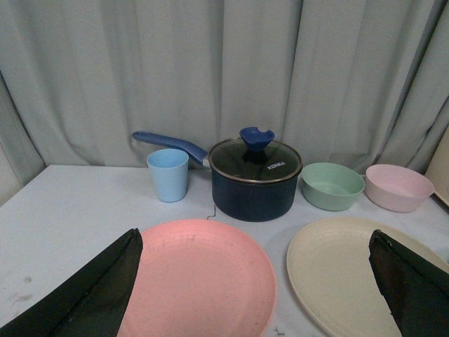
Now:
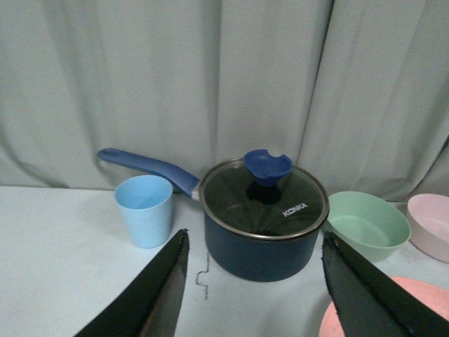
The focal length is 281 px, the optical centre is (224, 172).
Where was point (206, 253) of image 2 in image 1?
[214, 205]
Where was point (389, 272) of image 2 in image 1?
[349, 217]
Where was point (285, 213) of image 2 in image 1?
[269, 167]
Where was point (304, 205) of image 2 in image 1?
[283, 163]
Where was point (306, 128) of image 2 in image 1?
[287, 113]
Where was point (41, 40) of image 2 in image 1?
[100, 51]
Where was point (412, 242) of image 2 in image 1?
[369, 198]
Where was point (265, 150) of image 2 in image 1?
[255, 127]
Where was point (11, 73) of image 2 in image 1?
[75, 75]
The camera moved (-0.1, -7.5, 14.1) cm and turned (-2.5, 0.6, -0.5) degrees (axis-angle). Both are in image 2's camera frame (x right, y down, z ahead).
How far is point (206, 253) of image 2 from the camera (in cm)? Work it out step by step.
In image 1: (214, 205)
Lens distortion: small
Without the rotation = (214, 205) rotated by (2.5, -0.6, 0.5) degrees = (211, 193)
Shift in y = 193 - 253 = -60 px
Pixels from centre = 193 - 172 = 21 px
Depth = (focal length * move down - pixels from centre * move ahead) / shift = (281 * (-7.5) - 21 * 14.1) / (-60) = (-2107.5 - 296.1) / (-60) = -2403.6 / (-60) = 40.1 cm
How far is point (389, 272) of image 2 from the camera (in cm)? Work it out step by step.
In image 1: (349, 217)
Lens distortion: small
Without the rotation = (349, 217) rotated by (2.5, -0.6, 0.5) degrees = (344, 205)
Shift in y = 205 - 272 = -67 px
Pixels from centre = 205 - 172 = 33 px
Depth = (focal length * move down - pixels from centre * move ahead) / shift = (281 * (-7.5) - 33 * 14.1) / (-67) = (-2107.5 - 465.3) / (-67) = -2572.8 / (-67) = 38.4 cm
